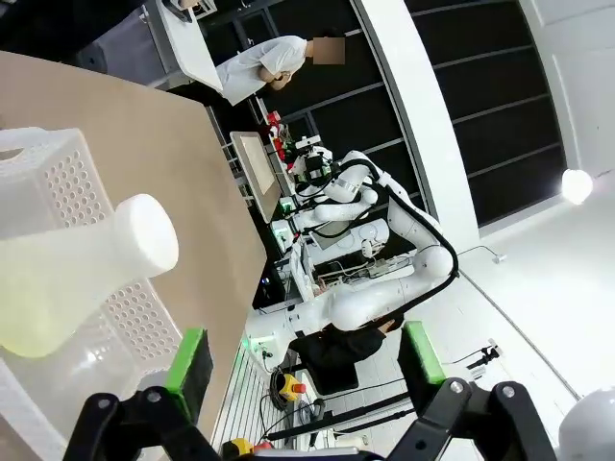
Q1. The surface at (x=539, y=110) to the surface at (x=587, y=84), how far? Use m. No need to be exact. Digits only.
A1. 1.0

Q2. Give me the depth of the surface at (x=311, y=420). Use m. No need to be exact. Digits only.
A2. 1.2

Q3. depth check: the surface at (x=468, y=308) beyond the surface at (x=123, y=294)?
A3. Yes

